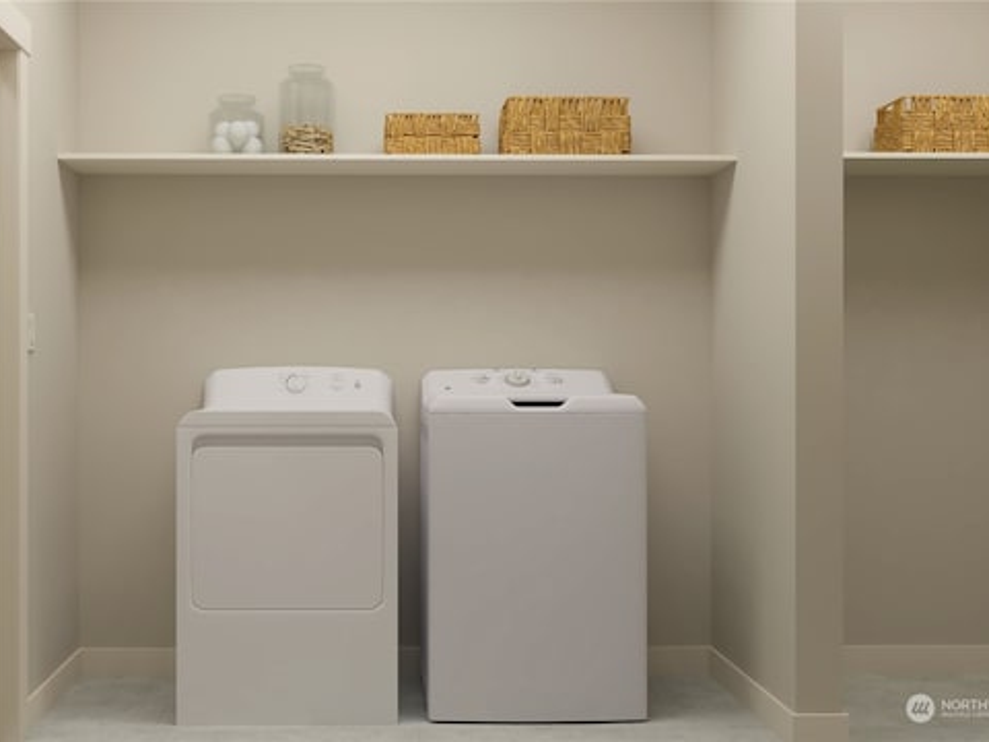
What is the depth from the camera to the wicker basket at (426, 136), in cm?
374.2
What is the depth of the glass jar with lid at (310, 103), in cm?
386.5
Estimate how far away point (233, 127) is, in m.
3.814
